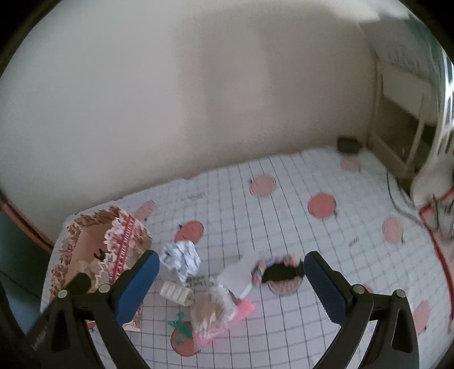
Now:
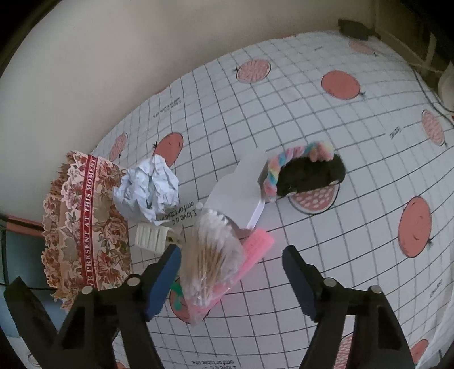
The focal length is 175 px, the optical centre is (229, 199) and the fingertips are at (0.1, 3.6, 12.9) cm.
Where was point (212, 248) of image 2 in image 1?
[220, 305]
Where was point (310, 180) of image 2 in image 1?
[282, 275]
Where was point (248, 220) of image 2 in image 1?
[241, 293]
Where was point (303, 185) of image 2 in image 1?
[277, 278]
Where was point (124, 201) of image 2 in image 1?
[164, 265]
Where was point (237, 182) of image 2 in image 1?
[237, 270]
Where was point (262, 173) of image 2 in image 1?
[254, 267]
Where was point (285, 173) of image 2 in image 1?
[268, 270]
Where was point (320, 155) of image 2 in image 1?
[290, 263]
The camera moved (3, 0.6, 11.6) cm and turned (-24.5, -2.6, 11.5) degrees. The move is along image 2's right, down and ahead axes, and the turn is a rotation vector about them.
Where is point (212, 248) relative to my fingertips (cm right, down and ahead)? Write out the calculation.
Match in image 1: (220, 305)
Lens distortion: too large to triangulate
Depth ≈ 14.3 cm
Right of the camera = (x - centre x) · depth / focal length = (212 - 229) · 14.3 / 175 = -1.4 cm
Down from the camera = (y - centre y) · depth / focal length = (248 - 199) · 14.3 / 175 = 4.0 cm
From the fingertips = (right, down, depth) - fingertips = (-1.4, 4.0, 14.3) - (0.1, 3.6, 12.9) = (-1.5, 0.4, 1.4) cm
Would closing now pinch that exact spot? maybe
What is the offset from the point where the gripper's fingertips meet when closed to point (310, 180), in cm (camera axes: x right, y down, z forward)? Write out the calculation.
Match in image 1: (282, 275)
Lens distortion: too large to triangulate
Depth ≈ 15.1 cm
Right of the camera ≈ 7.5 cm
Down from the camera ≈ -1.8 cm
From the fingertips = (right, down, depth) - fingertips = (7.5, -1.8, 15.1) - (0.1, 3.6, 12.9) = (7.4, -5.4, 2.2) cm
Would closing now pinch that exact spot? no
